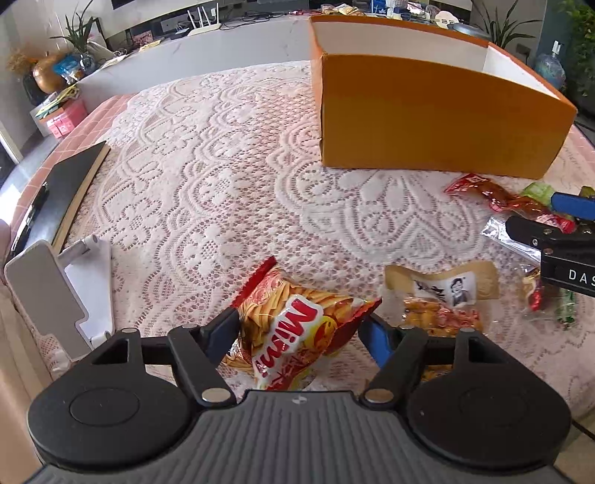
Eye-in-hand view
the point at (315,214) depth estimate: 235 millimetres
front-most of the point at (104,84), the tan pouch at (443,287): The tan pouch at (443,287)
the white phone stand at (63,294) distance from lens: 139 millimetres
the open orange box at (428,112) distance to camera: 199 millimetres
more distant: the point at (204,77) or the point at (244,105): The point at (204,77)
